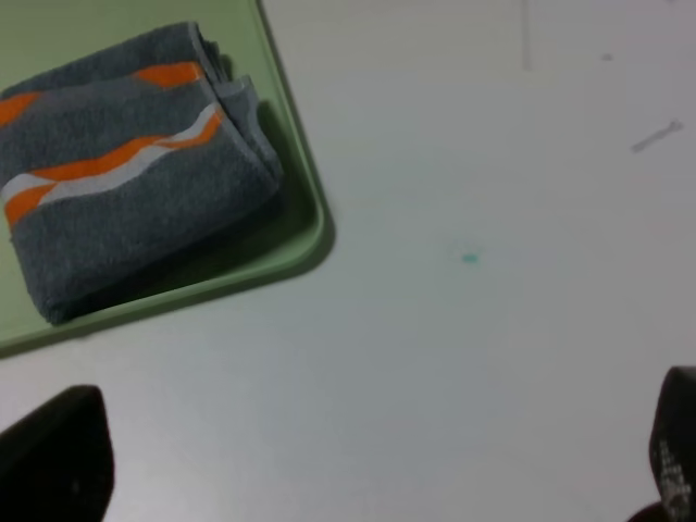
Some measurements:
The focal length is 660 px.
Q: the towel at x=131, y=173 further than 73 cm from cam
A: no
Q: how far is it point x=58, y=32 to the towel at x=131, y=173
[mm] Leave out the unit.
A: 217
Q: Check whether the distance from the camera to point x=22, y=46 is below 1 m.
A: yes
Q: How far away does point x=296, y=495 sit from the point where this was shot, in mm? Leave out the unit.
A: 347
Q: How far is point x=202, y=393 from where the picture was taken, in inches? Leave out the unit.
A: 14.9
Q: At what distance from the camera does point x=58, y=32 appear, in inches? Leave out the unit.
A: 21.6
